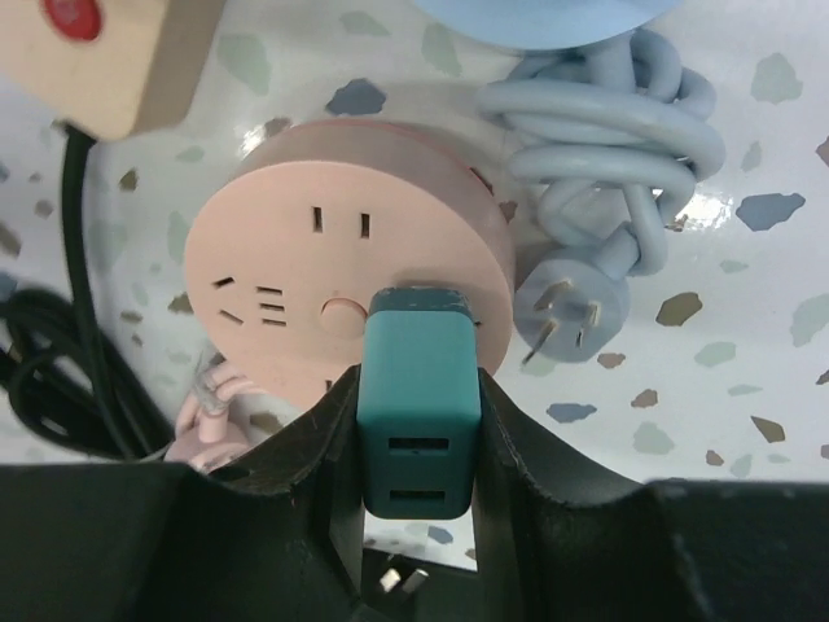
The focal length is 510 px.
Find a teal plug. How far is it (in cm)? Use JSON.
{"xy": [419, 398], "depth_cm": 10.7}
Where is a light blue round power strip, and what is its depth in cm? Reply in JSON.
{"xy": [520, 25], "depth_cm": 11.4}
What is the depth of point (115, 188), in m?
0.192
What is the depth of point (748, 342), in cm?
18.4
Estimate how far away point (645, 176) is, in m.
0.113
